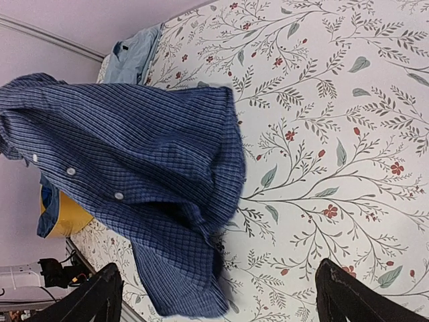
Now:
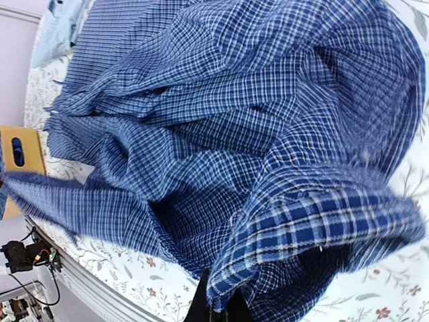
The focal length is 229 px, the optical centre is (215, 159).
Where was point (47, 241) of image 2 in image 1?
[86, 266]
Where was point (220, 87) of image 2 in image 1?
hidden
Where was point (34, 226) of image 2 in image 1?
[74, 249]
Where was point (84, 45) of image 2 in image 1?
hidden
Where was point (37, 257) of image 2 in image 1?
[74, 279]
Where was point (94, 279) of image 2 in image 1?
[130, 310]
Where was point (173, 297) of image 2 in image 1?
out of view
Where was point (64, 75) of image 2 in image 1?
hidden
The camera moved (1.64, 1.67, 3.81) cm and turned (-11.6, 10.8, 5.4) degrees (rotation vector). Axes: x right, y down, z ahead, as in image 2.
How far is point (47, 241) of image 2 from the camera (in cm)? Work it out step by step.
Same point in image 1: (86, 266)
Lens distortion: too large to triangulate
Depth ~ 52.6 cm
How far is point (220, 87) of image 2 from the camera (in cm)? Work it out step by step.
Same point in image 1: hidden, so can't triangulate
Depth ~ 22.0 cm
